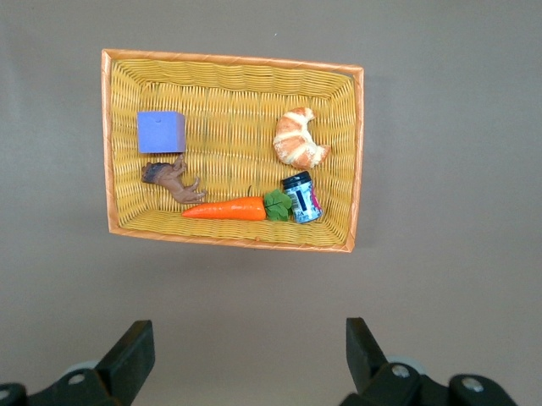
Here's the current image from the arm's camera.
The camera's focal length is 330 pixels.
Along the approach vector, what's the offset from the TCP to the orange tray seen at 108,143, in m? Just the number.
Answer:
0.353
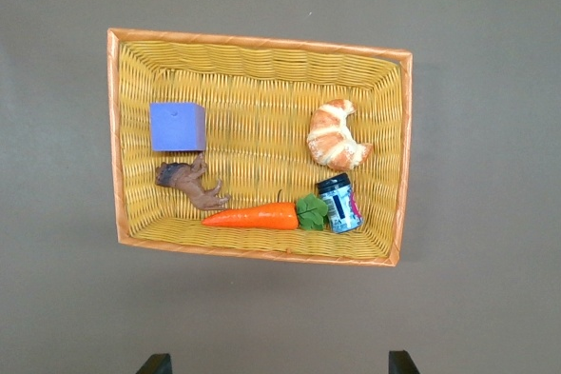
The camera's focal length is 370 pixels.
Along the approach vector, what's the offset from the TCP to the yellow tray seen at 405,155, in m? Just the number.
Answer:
0.338
